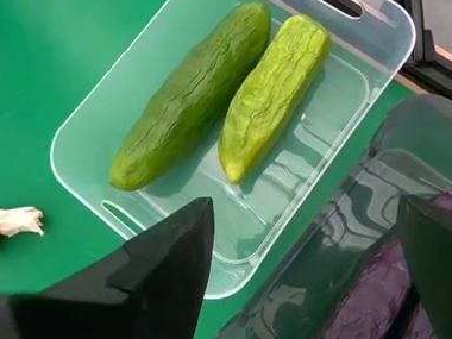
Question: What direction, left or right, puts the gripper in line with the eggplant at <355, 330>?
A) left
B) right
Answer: B

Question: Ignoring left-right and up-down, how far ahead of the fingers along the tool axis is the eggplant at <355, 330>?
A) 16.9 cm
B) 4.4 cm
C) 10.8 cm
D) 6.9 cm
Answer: D

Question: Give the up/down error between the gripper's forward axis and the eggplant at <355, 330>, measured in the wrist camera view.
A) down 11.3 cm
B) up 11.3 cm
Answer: A

